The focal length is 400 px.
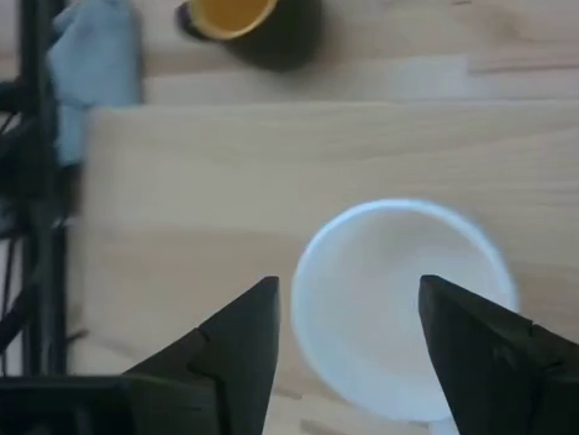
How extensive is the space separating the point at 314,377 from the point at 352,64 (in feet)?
0.971

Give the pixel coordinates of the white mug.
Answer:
(401, 304)

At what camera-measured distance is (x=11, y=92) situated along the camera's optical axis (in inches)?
13.85

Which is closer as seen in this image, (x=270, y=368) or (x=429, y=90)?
(x=270, y=368)

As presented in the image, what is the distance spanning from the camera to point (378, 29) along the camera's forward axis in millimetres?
388

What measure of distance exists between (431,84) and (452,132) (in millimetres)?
165

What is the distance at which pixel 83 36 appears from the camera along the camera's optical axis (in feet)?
1.703

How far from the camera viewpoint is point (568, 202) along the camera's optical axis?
0.660 ft

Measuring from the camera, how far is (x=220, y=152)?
0.302m

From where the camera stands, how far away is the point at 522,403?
0.059 m

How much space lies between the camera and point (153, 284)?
0.336 meters

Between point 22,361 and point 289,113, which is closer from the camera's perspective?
point 289,113

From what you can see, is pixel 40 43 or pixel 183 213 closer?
pixel 183 213

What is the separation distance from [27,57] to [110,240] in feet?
1.366

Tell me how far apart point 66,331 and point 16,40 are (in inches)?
17.12

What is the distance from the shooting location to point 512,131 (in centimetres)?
21.2

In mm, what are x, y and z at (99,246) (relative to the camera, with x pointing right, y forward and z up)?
(-166, 359, -25)

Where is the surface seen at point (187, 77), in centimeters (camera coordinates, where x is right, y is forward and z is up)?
(-12.3, 49.2, 16.9)
